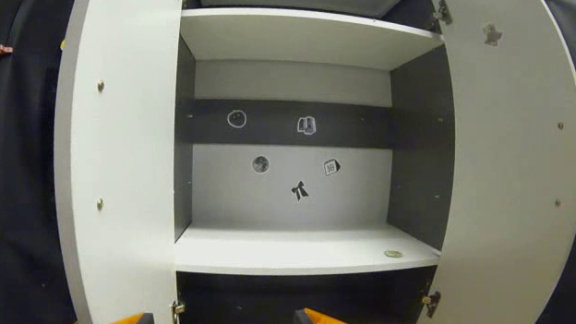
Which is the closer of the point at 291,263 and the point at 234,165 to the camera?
the point at 291,263

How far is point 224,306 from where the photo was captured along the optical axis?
587 mm

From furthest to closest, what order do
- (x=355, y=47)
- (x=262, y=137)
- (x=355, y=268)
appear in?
(x=262, y=137)
(x=355, y=47)
(x=355, y=268)

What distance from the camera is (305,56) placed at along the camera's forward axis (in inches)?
25.85

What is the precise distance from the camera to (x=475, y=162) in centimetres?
40.6

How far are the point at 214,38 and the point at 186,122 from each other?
0.672 feet

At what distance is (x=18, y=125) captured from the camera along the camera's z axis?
2.251ft

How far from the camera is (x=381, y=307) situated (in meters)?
0.613

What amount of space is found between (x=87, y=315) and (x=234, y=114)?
591 mm

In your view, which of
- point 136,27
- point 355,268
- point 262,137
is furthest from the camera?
point 262,137

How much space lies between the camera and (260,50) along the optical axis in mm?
614

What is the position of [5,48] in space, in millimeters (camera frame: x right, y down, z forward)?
(-970, -508, 613)

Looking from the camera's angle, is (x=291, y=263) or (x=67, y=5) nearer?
(x=291, y=263)

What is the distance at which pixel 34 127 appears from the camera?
70.9 cm

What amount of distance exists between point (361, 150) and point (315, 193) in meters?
0.168

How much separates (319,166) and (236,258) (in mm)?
351

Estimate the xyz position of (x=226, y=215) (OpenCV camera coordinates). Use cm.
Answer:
(-14.6, 14.7, 69.1)

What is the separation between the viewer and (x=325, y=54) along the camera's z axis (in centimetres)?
64.1

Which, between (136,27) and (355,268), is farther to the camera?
(355,268)

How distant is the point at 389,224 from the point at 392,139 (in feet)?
0.797

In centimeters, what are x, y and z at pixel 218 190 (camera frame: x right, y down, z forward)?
(-16.5, 7.7, 68.4)

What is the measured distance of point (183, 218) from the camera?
0.563 metres

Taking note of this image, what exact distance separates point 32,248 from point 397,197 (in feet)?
3.764
